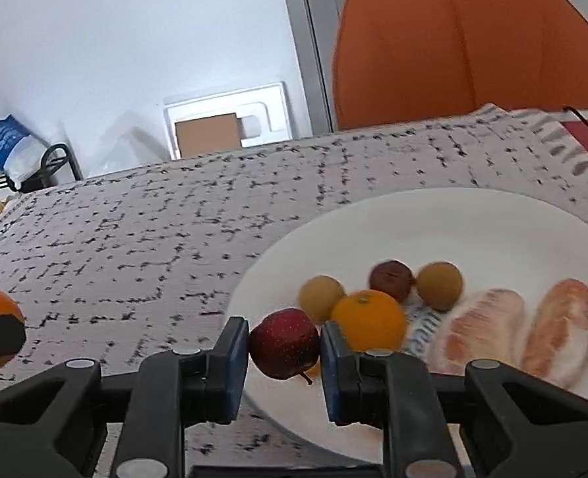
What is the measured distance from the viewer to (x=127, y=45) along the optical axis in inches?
65.19

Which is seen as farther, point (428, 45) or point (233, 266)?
point (428, 45)

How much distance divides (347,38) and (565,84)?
0.359 m

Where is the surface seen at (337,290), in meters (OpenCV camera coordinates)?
(0.023, 0.028, 0.263)

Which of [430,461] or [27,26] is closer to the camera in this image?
[430,461]

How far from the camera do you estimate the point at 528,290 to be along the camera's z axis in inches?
9.76

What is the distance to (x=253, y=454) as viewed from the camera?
21.0cm

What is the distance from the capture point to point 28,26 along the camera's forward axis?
1.617 meters

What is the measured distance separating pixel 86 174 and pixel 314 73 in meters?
1.044

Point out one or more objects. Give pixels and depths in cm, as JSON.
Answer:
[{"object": "small red apple", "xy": [284, 343], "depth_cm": 12.7}, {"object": "plate", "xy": [505, 216], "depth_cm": 27.8}, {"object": "orange chair", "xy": [472, 48], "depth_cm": 72.7}]

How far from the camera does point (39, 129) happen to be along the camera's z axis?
184.8 centimetres

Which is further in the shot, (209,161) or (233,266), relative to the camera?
(209,161)

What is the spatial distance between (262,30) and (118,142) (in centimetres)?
69.4

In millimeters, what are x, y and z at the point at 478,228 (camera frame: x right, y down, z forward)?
(113, -6, 286)

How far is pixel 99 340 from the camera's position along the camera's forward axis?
0.999 feet

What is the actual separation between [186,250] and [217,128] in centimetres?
144.3

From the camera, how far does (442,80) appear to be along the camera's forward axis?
0.728 m

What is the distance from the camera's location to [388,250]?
0.300 m
